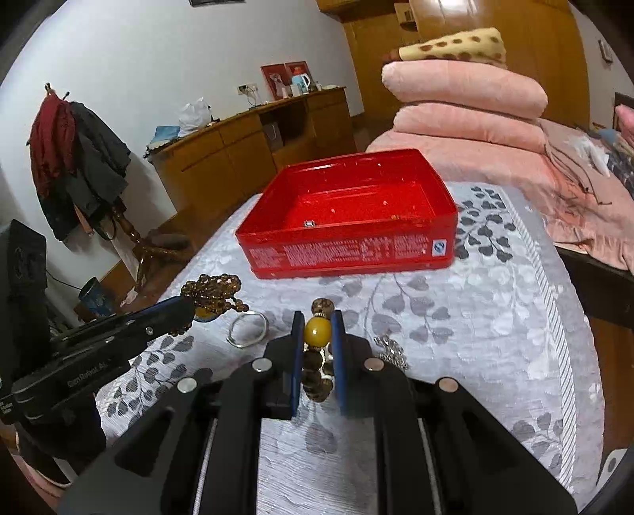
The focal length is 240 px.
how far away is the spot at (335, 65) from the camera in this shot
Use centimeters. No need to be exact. 268 centimeters.
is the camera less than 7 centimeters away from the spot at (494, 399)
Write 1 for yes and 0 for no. 0
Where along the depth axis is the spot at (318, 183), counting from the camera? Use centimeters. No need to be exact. 44 centimeters.
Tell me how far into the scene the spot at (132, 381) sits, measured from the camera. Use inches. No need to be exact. 8 inches.
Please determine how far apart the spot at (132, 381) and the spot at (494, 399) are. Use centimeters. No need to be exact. 38 centimeters.
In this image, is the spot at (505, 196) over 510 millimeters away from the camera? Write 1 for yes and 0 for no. 0
